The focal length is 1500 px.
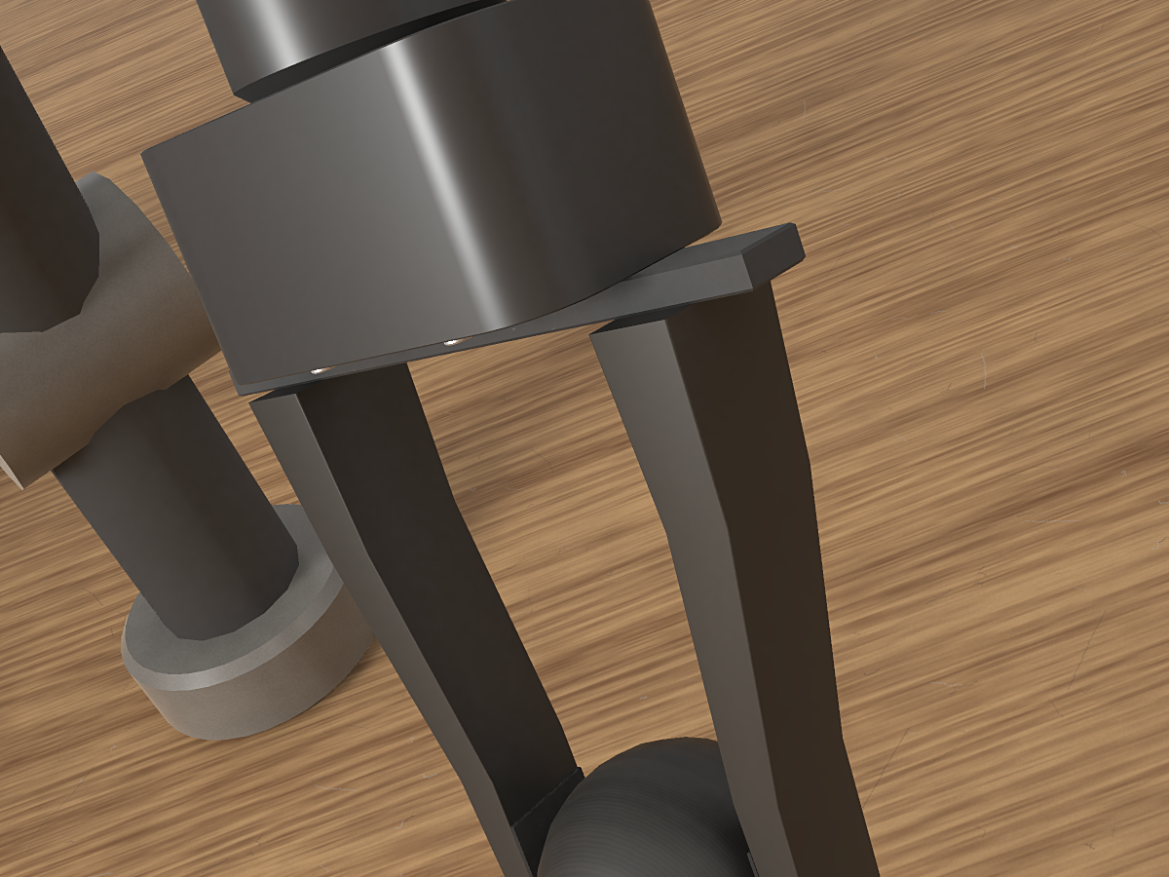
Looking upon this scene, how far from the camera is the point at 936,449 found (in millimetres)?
528

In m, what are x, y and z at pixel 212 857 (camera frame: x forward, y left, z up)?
(0.499, 0.123, -0.139)

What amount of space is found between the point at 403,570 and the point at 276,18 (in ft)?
0.35

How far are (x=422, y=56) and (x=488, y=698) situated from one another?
0.14 m

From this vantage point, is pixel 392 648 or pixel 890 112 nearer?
pixel 392 648

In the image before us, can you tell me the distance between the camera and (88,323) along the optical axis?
456 millimetres

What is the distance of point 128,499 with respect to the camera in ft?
1.62

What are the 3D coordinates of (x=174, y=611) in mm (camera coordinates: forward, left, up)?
(526, 143, -61)

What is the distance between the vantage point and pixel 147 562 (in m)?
0.51

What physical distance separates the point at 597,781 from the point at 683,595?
0.192 feet

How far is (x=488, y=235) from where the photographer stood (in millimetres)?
212

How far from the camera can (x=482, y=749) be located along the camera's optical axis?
289 millimetres

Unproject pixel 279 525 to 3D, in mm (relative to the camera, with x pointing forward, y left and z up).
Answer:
(544, 110, -32)

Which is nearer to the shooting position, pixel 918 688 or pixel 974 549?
pixel 918 688

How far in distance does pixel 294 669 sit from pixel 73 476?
101mm

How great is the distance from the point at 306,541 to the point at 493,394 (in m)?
0.13

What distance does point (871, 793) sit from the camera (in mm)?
426

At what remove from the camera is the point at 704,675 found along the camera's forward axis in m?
0.24

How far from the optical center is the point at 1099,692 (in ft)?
1.40

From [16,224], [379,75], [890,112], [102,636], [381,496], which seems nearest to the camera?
[379,75]

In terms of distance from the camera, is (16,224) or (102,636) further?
(102,636)

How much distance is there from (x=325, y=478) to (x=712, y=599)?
0.09 meters

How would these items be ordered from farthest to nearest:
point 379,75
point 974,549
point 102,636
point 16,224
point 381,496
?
1. point 102,636
2. point 974,549
3. point 16,224
4. point 381,496
5. point 379,75
